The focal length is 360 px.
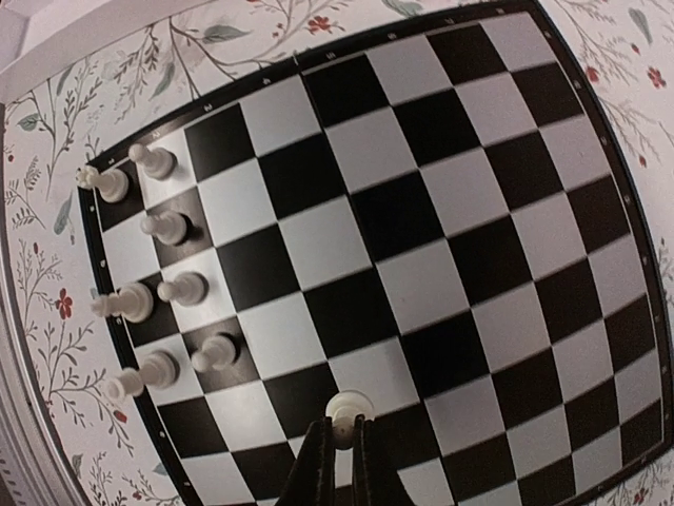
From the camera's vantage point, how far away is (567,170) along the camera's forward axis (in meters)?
0.141

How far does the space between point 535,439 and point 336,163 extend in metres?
0.159

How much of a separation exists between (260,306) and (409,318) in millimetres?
63

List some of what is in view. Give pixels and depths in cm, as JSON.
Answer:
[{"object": "board", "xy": [421, 211], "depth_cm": 14.7}]

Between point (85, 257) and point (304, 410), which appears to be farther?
point (85, 257)

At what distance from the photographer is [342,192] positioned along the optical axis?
151mm

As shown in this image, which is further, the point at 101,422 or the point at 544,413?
the point at 101,422

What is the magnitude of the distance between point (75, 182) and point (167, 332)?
0.124m

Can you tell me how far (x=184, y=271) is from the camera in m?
0.156

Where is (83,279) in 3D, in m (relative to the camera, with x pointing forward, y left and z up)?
(0.181, 0.156, -0.018)

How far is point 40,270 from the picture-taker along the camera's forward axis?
0.611 ft

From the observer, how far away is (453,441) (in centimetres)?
14.1

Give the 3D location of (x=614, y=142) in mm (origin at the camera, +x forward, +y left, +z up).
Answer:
(138, -139, 54)

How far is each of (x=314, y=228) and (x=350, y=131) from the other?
0.149ft

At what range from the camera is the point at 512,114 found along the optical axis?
14.5 cm

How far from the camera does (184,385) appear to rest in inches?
6.07

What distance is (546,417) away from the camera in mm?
137
